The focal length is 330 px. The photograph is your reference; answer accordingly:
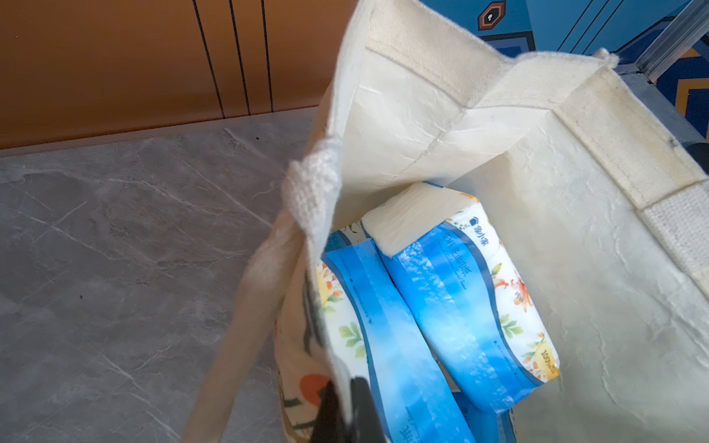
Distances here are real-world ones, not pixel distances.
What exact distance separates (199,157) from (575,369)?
0.453 m

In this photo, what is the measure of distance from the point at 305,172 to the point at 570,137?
0.616ft

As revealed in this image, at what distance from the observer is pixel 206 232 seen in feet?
1.312

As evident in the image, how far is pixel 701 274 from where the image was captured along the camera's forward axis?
0.181 meters

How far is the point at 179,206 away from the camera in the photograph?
410 millimetres

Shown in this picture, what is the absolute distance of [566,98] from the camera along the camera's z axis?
19.9 cm

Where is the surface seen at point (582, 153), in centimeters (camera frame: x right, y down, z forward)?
(13.8, -3.9, 20.3)

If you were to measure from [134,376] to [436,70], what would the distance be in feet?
1.206

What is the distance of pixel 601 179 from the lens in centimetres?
20.1

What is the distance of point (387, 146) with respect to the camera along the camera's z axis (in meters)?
0.202

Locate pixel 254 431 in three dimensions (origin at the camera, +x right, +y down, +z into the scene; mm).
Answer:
(-94, 184, 321)

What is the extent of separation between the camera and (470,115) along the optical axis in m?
0.184

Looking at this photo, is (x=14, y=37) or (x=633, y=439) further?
(x=14, y=37)

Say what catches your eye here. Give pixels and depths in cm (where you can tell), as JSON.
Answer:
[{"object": "bag", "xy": [606, 286], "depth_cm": 22.2}, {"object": "handle", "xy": [238, 327]}]

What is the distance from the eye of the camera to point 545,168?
222 millimetres

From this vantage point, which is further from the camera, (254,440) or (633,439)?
(254,440)

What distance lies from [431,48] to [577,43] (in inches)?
25.64

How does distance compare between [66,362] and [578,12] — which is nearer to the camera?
[66,362]
